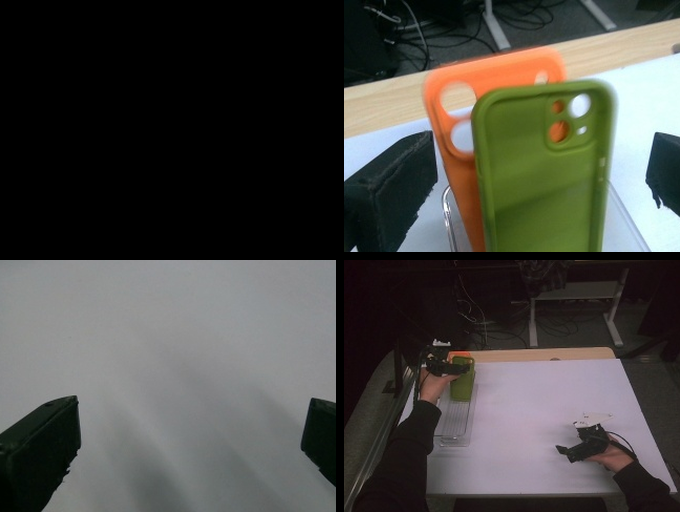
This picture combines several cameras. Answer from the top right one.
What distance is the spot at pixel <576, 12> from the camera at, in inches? Looks like 62.6 in.
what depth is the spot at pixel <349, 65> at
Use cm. It's roughly 106.2 cm from the lens.
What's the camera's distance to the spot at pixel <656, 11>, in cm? Its depth is about 134.3 cm.
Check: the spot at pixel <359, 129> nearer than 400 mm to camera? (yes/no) yes
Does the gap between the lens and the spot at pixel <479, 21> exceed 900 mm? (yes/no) yes
